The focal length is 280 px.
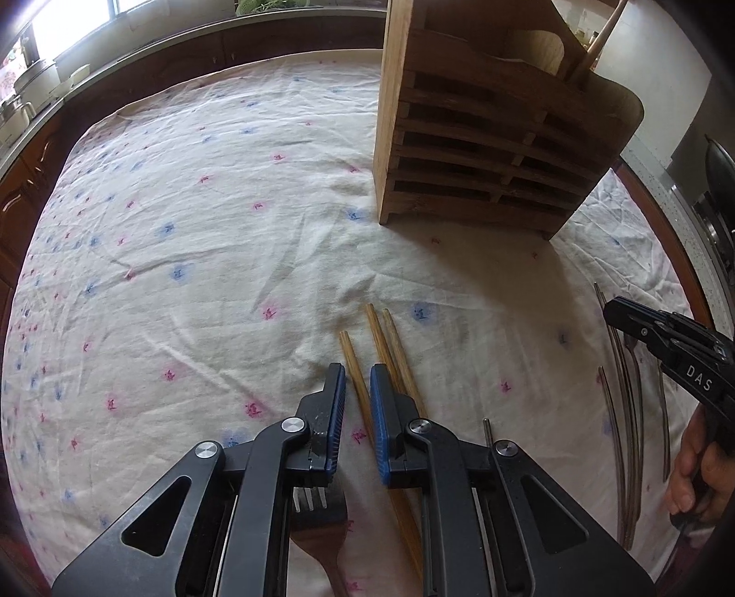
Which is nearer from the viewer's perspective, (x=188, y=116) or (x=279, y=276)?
(x=279, y=276)

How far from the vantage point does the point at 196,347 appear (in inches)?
4.91

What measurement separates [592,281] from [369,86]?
312 mm

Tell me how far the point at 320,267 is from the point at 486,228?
0.377 ft

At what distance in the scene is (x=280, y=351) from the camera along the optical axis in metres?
0.128

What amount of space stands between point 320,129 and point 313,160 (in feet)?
0.161

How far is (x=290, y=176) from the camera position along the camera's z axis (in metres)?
0.182

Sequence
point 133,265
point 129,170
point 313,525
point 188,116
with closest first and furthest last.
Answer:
point 313,525 → point 133,265 → point 129,170 → point 188,116

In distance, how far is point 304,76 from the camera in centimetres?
26.6

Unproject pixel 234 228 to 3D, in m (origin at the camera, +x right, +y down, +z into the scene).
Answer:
(-0.073, -0.044, 0.158)

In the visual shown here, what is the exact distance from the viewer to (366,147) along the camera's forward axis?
0.669ft

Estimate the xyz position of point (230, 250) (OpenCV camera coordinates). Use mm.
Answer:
(-71, -29, 151)

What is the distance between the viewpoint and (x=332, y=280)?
14.7 centimetres

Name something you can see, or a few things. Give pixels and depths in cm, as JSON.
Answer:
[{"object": "flowered cloth", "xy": [206, 220], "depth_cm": 16.1}, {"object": "wooden holder", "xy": [496, 137], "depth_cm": 11.0}]

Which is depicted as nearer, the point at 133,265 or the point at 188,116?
the point at 133,265

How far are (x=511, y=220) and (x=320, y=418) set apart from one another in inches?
6.71

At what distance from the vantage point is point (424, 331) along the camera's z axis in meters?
0.138

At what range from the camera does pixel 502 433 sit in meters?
0.117
